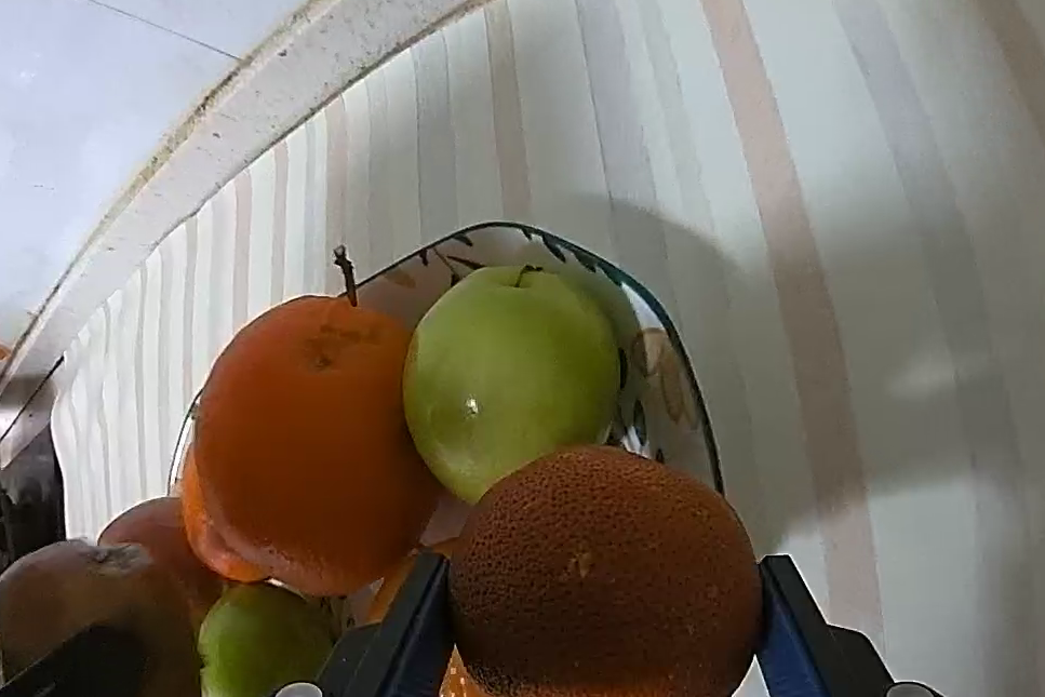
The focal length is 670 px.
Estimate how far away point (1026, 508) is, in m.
0.134
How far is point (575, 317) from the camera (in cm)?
14.7
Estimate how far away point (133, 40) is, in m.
0.209
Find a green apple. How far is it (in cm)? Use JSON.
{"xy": [509, 376], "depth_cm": 14.0}
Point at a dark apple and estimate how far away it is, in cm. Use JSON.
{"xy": [84, 585], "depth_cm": 11.3}
